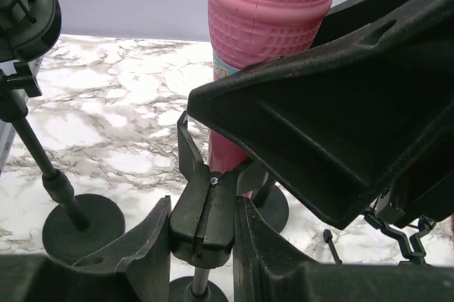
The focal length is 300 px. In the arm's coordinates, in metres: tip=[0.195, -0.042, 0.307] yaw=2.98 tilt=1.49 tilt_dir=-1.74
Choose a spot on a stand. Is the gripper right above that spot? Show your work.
Stand: at (204, 221)
Where the gripper would land: (208, 205)
Gap right in the picture ≈ -0.003 m
Gap up in the picture ≈ -0.017 m
Picture right, in the arm's axes = (cos(yaw), sin(yaw)) = (cos(2.98), sin(2.98)) = (-0.987, 0.161)
Picture up, in the arm's axes = (-sin(yaw), cos(yaw)) = (-0.161, -0.987)
Move = gap right · picture right + gap up · picture up = -0.003 · (-0.987, 0.161) + (-0.017) · (-0.161, -0.987) = (0.006, 0.016) m
New position = tip + move = (0.195, -0.042) + (0.006, 0.016) = (0.201, -0.026) m
Length of the move = √(0.006² + 0.016²) = 0.017 m
Lined up (within 0.02 m)? 0.017 < 0.02, so yes
